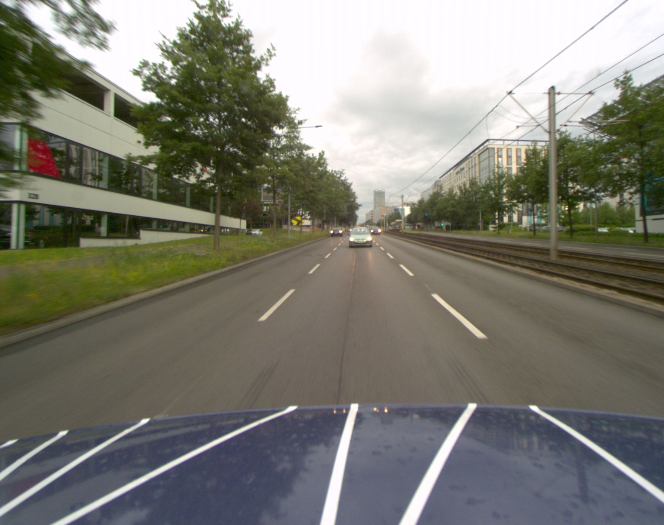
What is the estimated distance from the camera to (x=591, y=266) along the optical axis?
40.4ft

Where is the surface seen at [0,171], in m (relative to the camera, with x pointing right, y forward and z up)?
(-5.19, 5.75, 1.45)

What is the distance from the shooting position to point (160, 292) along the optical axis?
932cm

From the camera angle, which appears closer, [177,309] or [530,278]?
[177,309]

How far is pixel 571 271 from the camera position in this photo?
37.0ft

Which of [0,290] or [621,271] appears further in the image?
[621,271]

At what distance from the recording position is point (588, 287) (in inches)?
325

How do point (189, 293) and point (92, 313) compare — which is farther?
point (189, 293)

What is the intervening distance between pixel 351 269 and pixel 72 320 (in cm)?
874

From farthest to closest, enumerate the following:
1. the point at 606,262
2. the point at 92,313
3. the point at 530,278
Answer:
the point at 606,262 > the point at 530,278 > the point at 92,313

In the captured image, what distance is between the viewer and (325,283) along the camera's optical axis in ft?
34.5

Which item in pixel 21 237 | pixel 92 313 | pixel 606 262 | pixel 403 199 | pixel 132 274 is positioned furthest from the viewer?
pixel 403 199

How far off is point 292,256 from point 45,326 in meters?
14.3

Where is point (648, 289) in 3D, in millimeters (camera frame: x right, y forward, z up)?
(7832, 8171, -662)

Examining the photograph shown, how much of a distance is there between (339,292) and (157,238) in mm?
26591

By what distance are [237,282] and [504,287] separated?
7828 millimetres

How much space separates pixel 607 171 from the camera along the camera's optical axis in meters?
24.3

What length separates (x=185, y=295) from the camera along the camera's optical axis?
31.1 ft

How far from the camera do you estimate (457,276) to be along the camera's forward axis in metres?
10.7

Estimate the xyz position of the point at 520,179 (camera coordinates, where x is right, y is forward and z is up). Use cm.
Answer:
(2492, 4336, 1091)

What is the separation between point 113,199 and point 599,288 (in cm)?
2814

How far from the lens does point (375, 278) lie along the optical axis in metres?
11.0

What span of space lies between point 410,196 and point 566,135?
30468 millimetres
